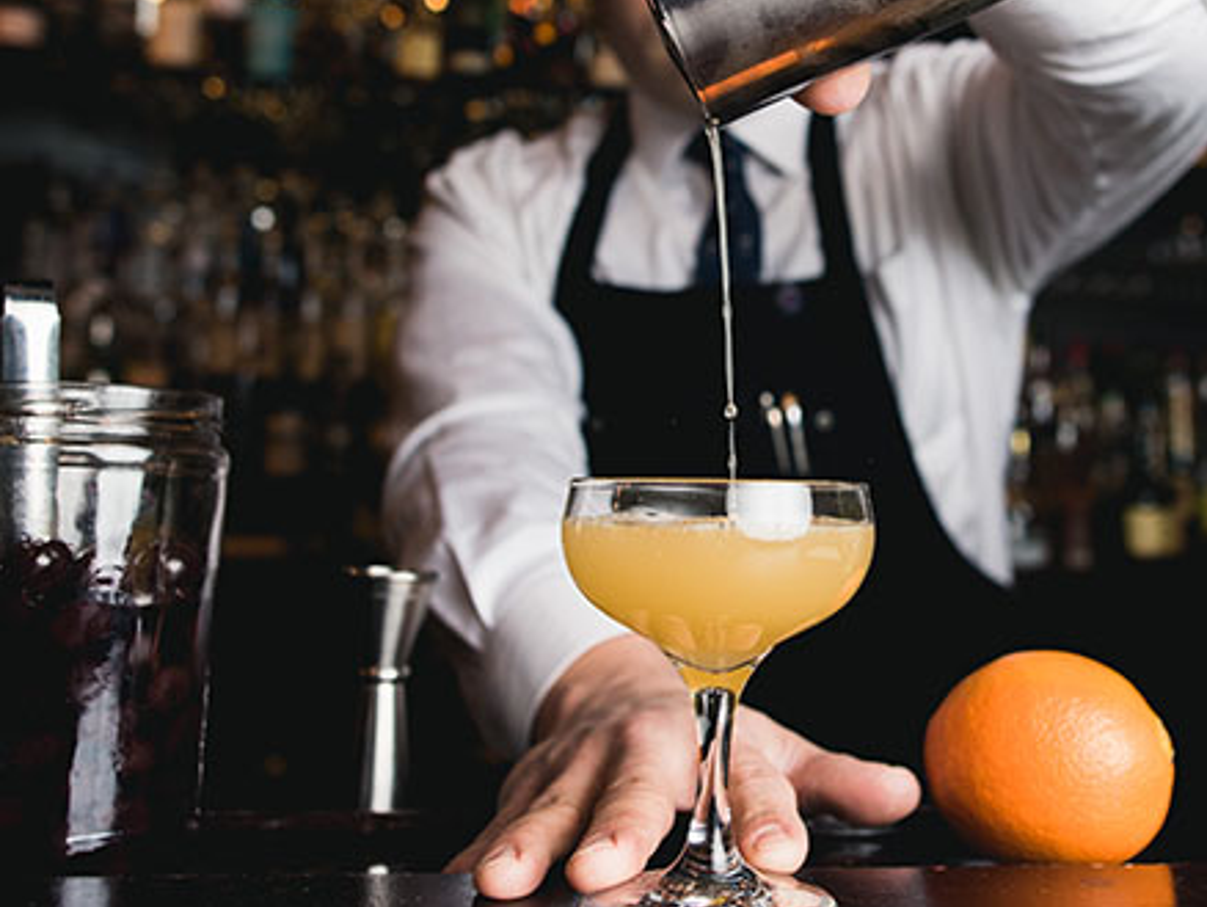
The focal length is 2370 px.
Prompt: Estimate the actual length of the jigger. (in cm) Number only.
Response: 8.8

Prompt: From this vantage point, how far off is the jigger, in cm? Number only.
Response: 84.5

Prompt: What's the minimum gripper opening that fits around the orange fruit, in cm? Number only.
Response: 7.8

